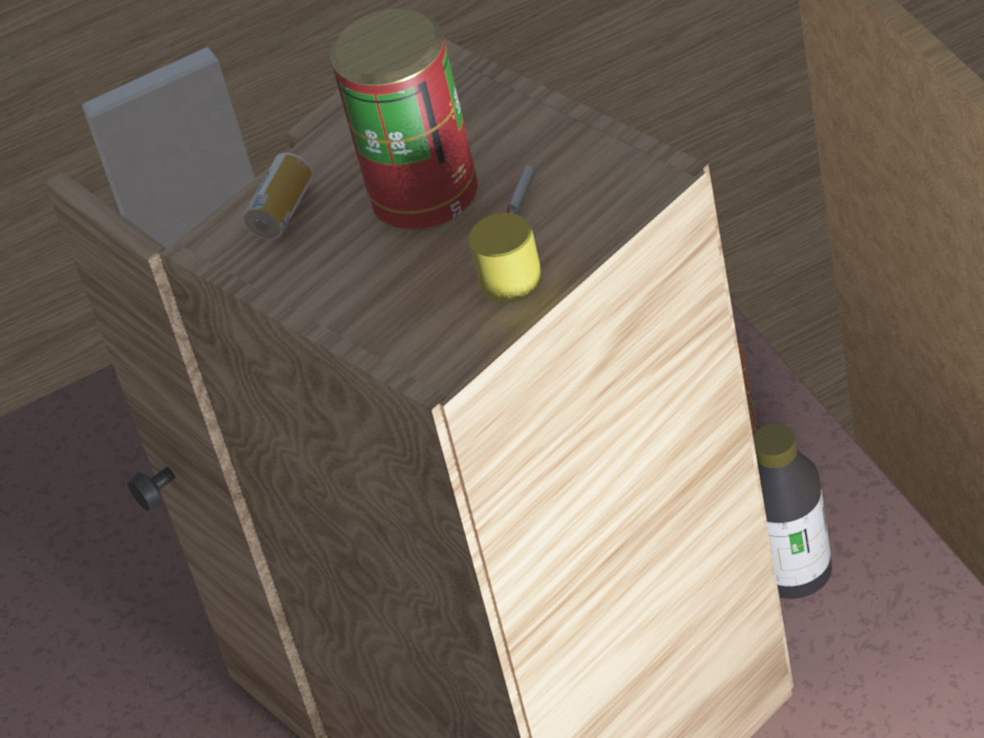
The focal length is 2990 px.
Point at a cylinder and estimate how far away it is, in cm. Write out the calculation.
Position in the image: (505, 257)
Edges: (495, 214), (515, 301)
Apparent size = sqrt((515 - 495)^2 + (301 - 214)^2) = 89 px
Actual size ≈ 5.1 cm
Distance from the camera = focal length * actual size / apparent size = 2990 * 5.1 / 89 = 171.3 cm
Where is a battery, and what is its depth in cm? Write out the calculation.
Position in the image: (278, 196)
Edges: (256, 234), (300, 157)
Apparent size = sqrt((300 - 256)^2 + (234 - 157)^2) = 89 px
Actual size ≈ 5.6 cm
Distance from the camera = focal length * actual size / apparent size = 2990 * 5.6 / 89 = 188.1 cm
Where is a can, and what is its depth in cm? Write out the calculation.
Position in the image: (405, 118)
Edges: (377, 12), (435, 226)
Apparent size = sqrt((435 - 377)^2 + (226 - 12)^2) = 222 px
Actual size ≈ 13.3 cm
Distance from the camera = focal length * actual size / apparent size = 2990 * 13.3 / 222 = 179.1 cm
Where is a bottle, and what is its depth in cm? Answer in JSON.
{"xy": [793, 513], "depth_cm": 212.0}
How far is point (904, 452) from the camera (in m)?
2.894
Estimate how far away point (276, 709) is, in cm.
217.6
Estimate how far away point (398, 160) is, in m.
1.735
